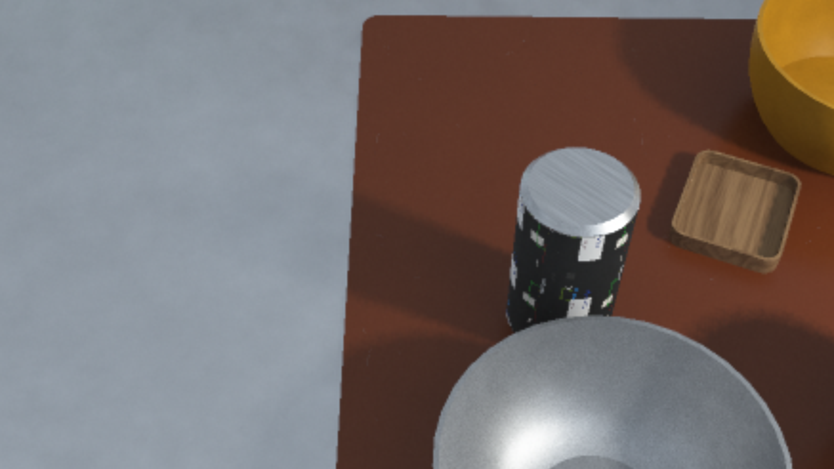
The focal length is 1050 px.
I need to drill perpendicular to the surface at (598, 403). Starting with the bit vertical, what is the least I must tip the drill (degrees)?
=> 47
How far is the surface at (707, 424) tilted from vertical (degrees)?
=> 33
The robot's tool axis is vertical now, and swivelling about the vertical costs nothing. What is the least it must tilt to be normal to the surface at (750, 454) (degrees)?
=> 65
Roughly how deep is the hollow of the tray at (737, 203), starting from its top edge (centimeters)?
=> 1.1
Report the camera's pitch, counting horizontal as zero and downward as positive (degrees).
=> 50
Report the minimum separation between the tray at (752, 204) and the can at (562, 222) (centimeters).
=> 6.9
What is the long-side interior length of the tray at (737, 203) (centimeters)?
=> 8.1
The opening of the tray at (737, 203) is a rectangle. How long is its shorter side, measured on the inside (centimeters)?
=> 7.0
